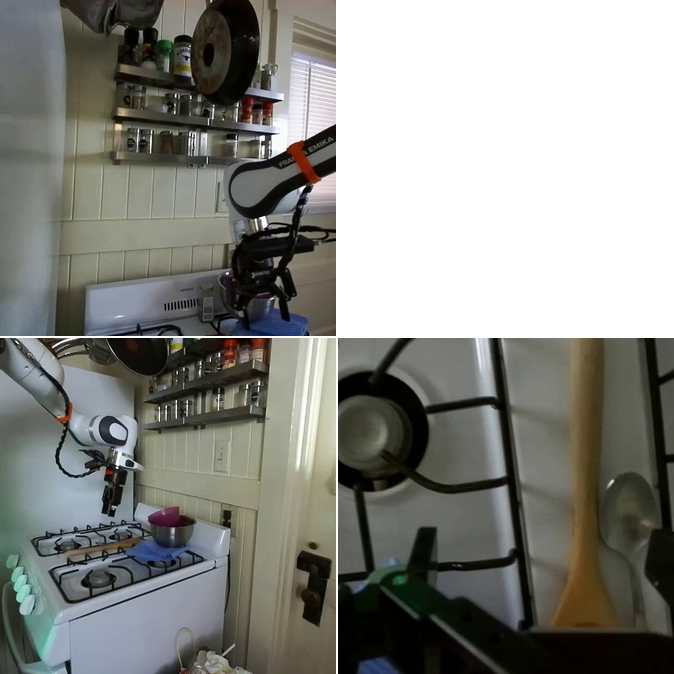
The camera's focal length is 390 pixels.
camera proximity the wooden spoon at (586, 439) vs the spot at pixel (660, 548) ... The spot at pixel (660, 548).
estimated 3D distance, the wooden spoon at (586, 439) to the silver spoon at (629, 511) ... 62 mm.
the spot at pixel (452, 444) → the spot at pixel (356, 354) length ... 108 mm.
